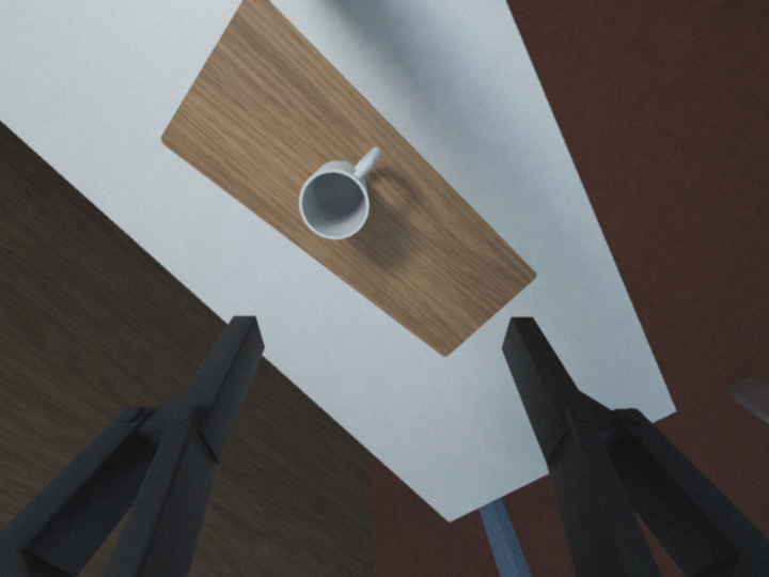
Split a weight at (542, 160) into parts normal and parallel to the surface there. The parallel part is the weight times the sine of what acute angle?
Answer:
0°
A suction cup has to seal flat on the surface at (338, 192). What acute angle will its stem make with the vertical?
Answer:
0°
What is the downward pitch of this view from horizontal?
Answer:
65°
